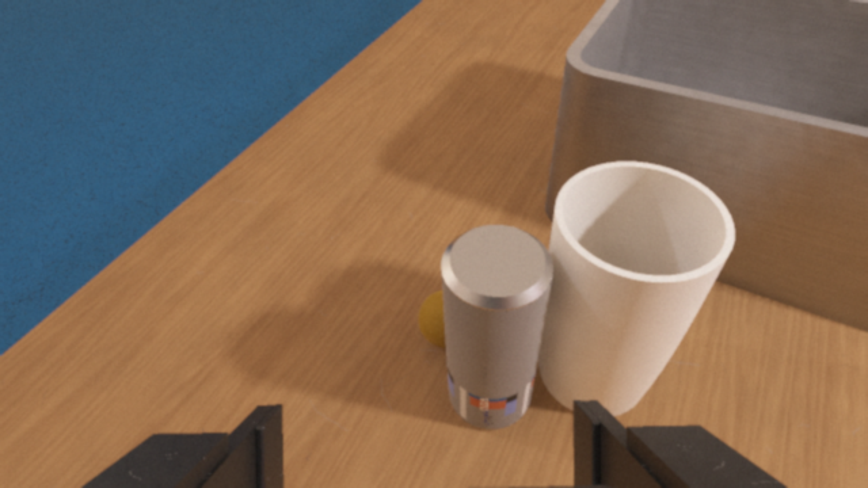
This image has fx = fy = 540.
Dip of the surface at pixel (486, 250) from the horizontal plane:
0 degrees
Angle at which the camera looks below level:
47 degrees
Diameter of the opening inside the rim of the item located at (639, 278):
2.9 inches
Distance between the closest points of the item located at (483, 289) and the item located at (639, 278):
0.2 inches
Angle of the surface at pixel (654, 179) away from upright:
0 degrees
